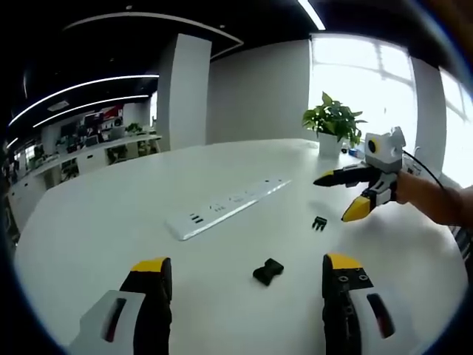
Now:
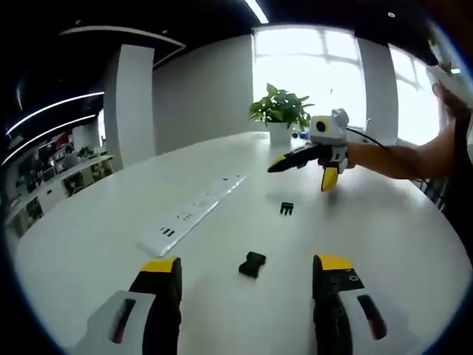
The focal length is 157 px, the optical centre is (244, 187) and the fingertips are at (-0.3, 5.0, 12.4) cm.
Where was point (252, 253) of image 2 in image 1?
[272, 260]
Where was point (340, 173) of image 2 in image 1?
[381, 204]
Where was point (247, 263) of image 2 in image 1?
[264, 269]
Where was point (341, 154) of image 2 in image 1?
[385, 184]
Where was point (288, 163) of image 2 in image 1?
[335, 179]
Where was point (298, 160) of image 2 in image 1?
[347, 178]
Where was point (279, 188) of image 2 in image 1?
[318, 202]
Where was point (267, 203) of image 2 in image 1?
[301, 213]
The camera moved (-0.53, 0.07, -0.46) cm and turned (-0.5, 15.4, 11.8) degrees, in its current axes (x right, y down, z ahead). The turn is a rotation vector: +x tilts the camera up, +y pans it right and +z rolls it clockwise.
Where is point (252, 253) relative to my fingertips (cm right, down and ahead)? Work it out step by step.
Match in image 1: (272, 260)
Lens distortion: small
Corrected for the turn = (272, 260) rotated by (0.5, -15.4, -11.8) degrees = (244, 254)
Parallax in x = 244 - 252 = -8 px, too small to triangulate
Estimated depth ≈ 16.0 cm
Right of the camera ≈ 0.9 cm
Down from the camera ≈ 7.1 cm
From the fingertips = (right, down, depth) - fingertips = (0.9, 7.1, 16.0) - (-0.3, 5.0, 12.4) = (1.2, 2.1, 3.6) cm
Would the fingertips close on that exact spot? no
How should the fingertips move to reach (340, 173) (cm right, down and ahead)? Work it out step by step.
Match in image 1: (381, 204)
Lens distortion: too large to triangulate
Estimated depth ≈ 24.8 cm
Right of the camera ≈ 17.6 cm
Down from the camera ≈ -2.5 cm
From the fingertips = (right, down, depth) - fingertips = (17.6, -2.5, 24.8) - (-0.3, 5.0, 12.4) = (17.9, -7.5, 12.4) cm
Would the fingertips close on that exact spot? no
